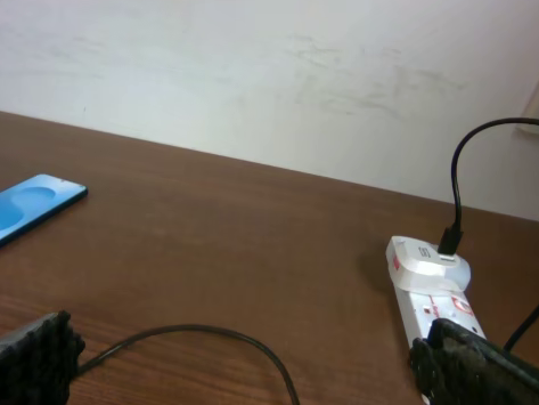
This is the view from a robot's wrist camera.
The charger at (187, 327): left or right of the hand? left
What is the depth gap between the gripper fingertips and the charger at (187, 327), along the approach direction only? 16.3 centimeters
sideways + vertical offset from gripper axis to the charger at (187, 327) left: 5.5 centimeters; down: 15.4 centimeters
